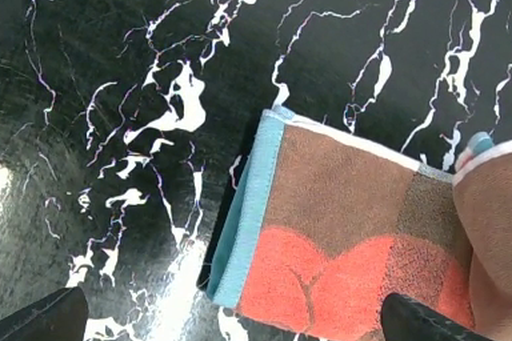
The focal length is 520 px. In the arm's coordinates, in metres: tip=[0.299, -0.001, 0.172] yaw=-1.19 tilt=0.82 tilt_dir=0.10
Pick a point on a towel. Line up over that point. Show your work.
Towel: at (338, 225)
Going straight down, the gripper lands at: (156, 246)
Gap right in the picture: about 0.108 m
Gap up in the picture: about 0.013 m
Picture right, in the arm's axes = (cos(yaw), sin(yaw)) = (cos(-1.19), sin(-1.19)) = (0.372, -0.928)
Picture up, in the arm's axes = (-sin(yaw), cos(yaw)) = (0.928, 0.372)
Move = gap right * picture right + gap up * picture up = 0.108 * (0.372, -0.928) + 0.013 * (0.928, 0.372) = (0.052, -0.095) m
Target = tip + move = (0.299, -0.001) + (0.052, -0.095) = (0.351, -0.096) m
Distance to move = sqrt(0.052^2 + (-0.095)^2) = 0.108 m
Lined up to begin with (within 0.02 m)? 0.108 >= 0.02, so no
